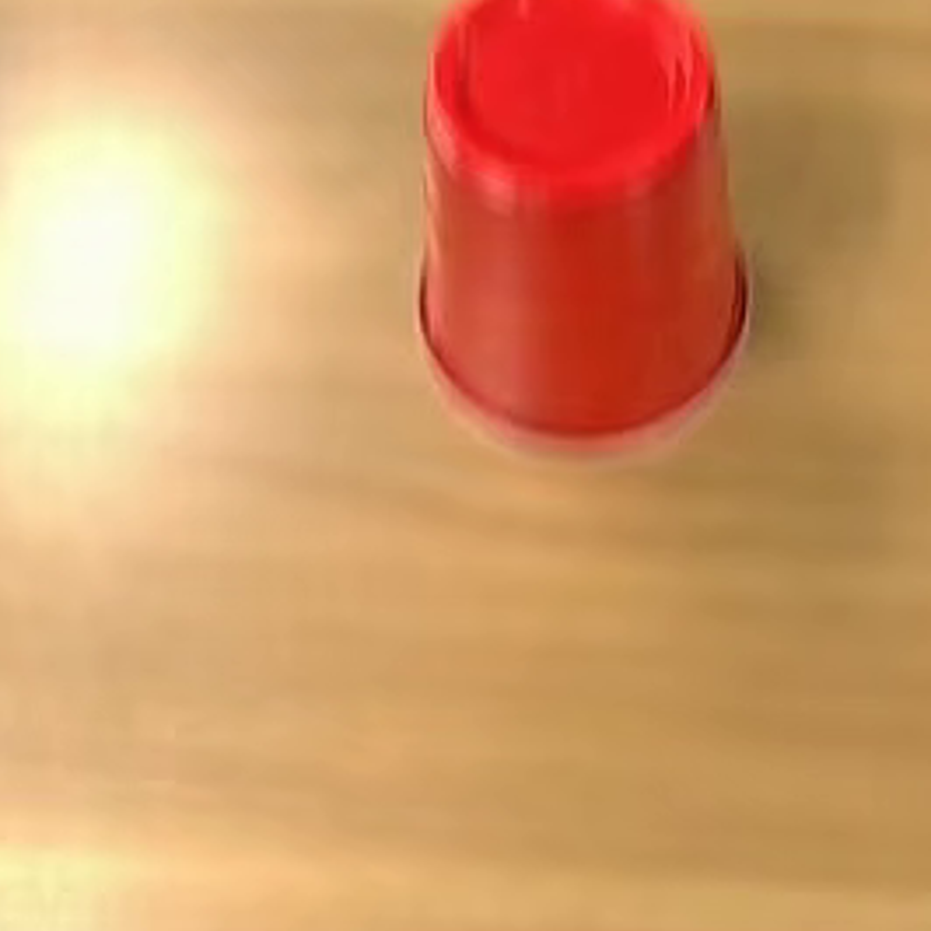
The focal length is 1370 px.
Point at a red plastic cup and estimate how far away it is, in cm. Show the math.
Location: (579, 274)
Endpoints: (428, 197), (726, 197)
Span in pixels = 726 − 428 = 298 px
True span ≈ 6.8 cm
Distance = focal length × true span / span in pixels = 1370 × 6.8 / 298 = 31.3 cm
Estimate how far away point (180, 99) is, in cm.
42.0
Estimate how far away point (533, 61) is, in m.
0.292
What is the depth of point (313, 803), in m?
0.344
